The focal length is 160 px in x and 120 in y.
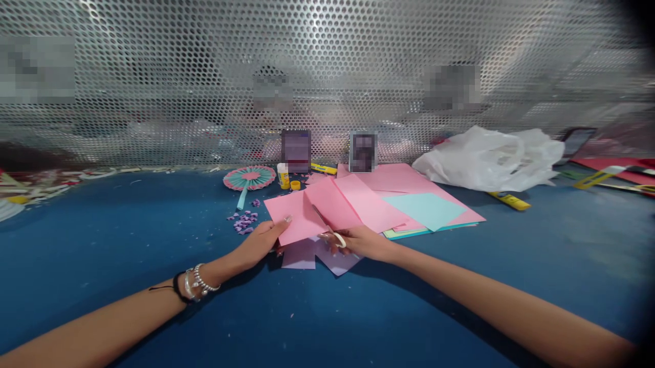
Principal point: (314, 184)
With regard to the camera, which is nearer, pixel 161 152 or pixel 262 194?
pixel 262 194

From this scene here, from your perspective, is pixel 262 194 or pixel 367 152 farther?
pixel 367 152

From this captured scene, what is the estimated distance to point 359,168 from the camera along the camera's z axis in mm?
489

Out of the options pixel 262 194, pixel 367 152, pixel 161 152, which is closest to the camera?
pixel 262 194

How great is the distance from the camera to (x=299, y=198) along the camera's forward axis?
287 mm

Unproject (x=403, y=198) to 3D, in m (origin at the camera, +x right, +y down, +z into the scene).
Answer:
(0.214, 0.046, 0.385)

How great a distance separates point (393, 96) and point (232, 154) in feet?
4.014

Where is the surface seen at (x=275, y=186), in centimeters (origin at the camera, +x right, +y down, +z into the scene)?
(-10.7, 0.9, 44.6)

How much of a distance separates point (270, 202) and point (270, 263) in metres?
0.131

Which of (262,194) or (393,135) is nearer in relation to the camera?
(262,194)

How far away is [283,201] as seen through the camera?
27.8 centimetres

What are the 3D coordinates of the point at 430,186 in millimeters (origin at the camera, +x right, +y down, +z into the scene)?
(320, 11, 440)

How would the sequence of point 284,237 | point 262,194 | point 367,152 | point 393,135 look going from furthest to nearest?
point 393,135, point 367,152, point 262,194, point 284,237

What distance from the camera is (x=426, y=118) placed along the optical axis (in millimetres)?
872

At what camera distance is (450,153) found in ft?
1.449

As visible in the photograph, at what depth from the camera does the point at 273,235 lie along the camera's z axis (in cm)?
24.3

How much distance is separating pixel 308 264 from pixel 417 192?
34.8cm

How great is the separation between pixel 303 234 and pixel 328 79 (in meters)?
1.350

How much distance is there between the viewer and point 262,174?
0.472m

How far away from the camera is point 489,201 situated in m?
0.407

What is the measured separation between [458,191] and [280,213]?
482mm

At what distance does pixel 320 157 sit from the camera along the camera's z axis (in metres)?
0.585

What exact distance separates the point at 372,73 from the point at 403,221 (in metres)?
1.320
